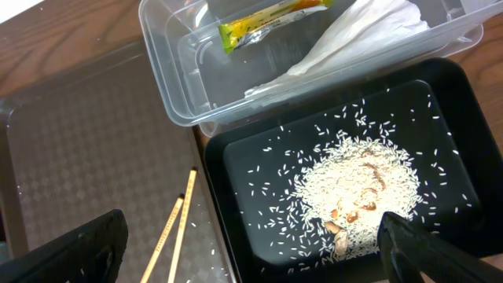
fingertips to the tray @ (414, 95) along approach axis (inches) = 8
the wooden chopstick @ (178, 203) depth value (inches) = 13
left/right shift for the wooden chopstick @ (178, 203) (inches) = 4 left
lateral and vertical TCP move to the tray @ (414, 95) (inches) = 7 right / 0 up
